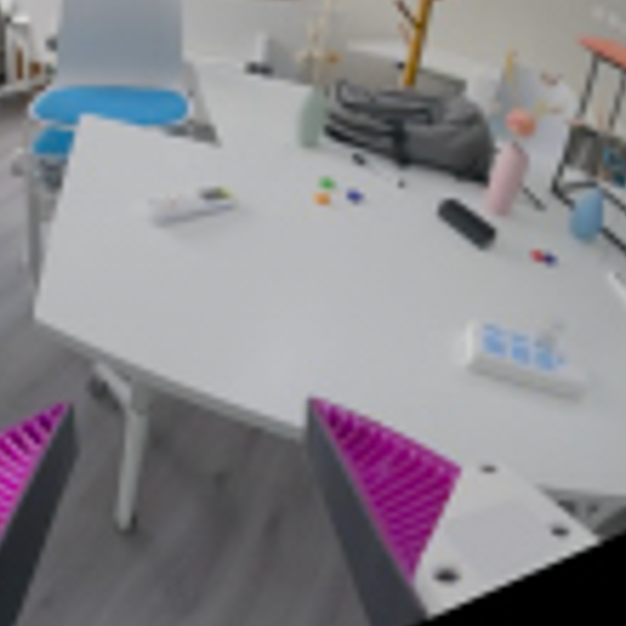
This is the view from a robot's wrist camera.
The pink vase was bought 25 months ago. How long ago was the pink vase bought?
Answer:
25 months ago.
what depth is the surface at <532, 65> at
Measure in mm.
Answer:
2747 mm from the camera.
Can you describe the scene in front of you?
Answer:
I see white tabletops with a grey backpack, a pink vase, a power strip and a few small colourful items on them. A chair with a blue seat stands at the upper left on a grey wood-look floor. Parts of a gripper with magenta ribbed inner surfaces show at the bottom.
Could you check which is nearer to the camera, the surface at <253, 173> or the surface at <298, 492>?
Answer:
Looks like the surface at <253, 173>.
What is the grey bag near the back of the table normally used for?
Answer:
It is normally used for carrying belongings.
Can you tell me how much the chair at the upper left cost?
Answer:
I can't tell its price.
Distance to the surface at <196, 492> exceeds distance to the point near <270, 327> by how much, in mm?
Answer:
Just about 646 mm.
